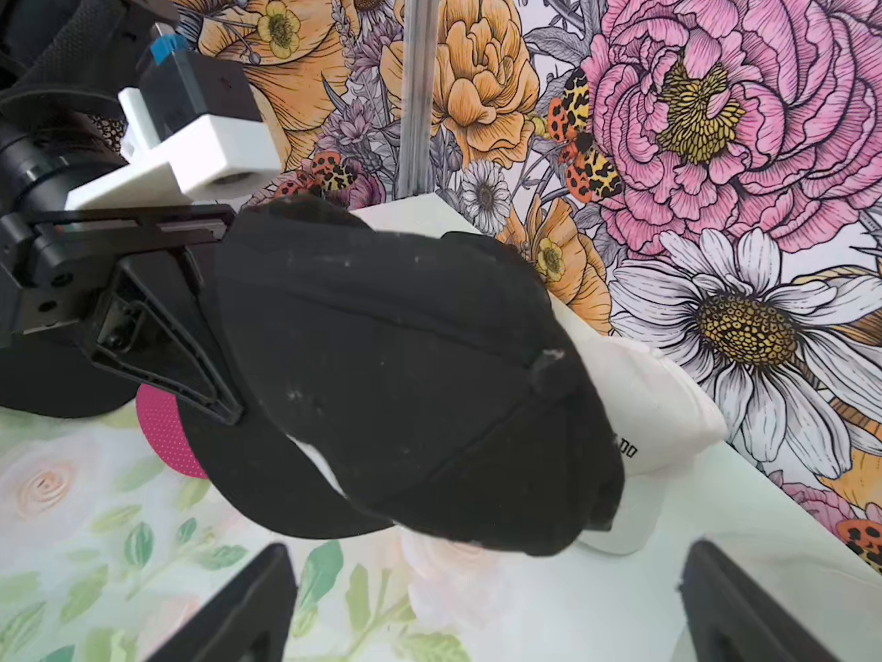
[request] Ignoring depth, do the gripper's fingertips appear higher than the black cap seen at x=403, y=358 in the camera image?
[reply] No
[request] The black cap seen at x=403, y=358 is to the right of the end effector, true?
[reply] No
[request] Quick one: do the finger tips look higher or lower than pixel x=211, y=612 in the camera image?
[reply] Higher
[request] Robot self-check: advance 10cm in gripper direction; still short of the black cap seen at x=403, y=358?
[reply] No
